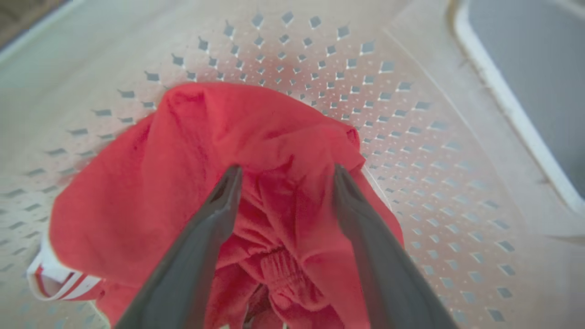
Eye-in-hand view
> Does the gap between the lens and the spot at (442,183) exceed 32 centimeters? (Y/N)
N.
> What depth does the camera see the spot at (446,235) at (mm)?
The spot at (446,235) lies at roughly 167 millimeters from the camera.
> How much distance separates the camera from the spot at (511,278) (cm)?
Measured from the camera, the spot at (511,278) is 12.3 centimeters away.
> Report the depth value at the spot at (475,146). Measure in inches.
The spot at (475,146) is at a depth of 4.6 inches.
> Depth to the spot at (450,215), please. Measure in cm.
The spot at (450,215) is at a depth of 16.1 centimeters.
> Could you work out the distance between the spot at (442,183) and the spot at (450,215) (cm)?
The estimated distance from the spot at (450,215) to the spot at (442,183) is 2.8 centimeters.
